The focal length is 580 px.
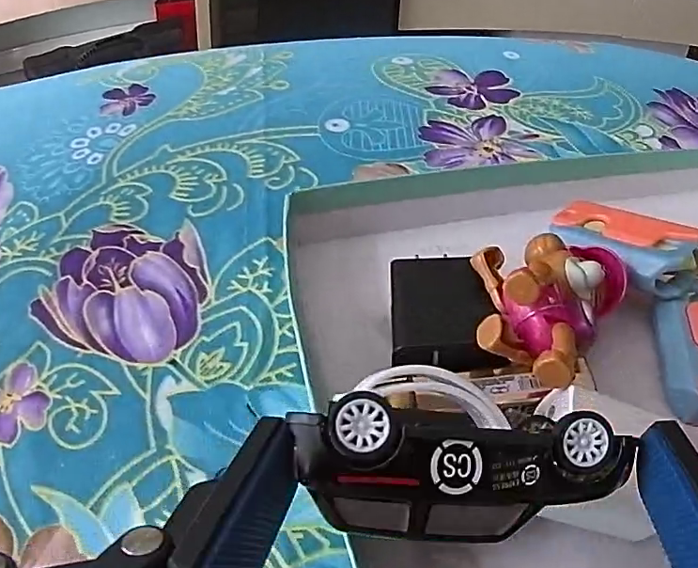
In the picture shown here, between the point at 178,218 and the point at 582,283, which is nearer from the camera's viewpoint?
the point at 582,283

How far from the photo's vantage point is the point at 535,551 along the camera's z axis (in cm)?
16.4

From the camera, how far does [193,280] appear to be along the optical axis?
0.263 metres

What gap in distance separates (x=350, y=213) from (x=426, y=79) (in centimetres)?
17.5

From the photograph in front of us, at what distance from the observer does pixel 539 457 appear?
0.330 ft

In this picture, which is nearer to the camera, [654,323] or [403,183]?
[654,323]

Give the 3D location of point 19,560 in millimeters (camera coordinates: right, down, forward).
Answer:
(-120, 94, 162)

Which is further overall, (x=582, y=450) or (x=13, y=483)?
(x=13, y=483)

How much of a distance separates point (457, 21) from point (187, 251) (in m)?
1.248

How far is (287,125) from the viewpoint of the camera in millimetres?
349

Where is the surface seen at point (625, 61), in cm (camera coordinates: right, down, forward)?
(23.2, -19.5, 43.0)

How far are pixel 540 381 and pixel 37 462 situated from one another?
0.186 m

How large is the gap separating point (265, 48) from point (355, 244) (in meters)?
0.242

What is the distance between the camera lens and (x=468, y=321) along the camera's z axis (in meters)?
0.199

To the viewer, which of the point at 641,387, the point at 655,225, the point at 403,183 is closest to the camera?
the point at 641,387

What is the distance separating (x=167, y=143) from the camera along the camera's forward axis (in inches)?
13.27

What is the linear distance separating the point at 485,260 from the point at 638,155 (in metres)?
0.147

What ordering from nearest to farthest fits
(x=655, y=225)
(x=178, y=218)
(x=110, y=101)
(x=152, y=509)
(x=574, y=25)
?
1. (x=152, y=509)
2. (x=655, y=225)
3. (x=178, y=218)
4. (x=110, y=101)
5. (x=574, y=25)

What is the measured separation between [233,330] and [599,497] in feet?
0.567

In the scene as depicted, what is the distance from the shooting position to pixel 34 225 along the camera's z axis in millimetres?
287

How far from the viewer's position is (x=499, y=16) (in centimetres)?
129.8

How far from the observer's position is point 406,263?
0.226 metres

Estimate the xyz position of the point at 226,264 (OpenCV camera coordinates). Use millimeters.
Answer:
(-58, -9, 269)
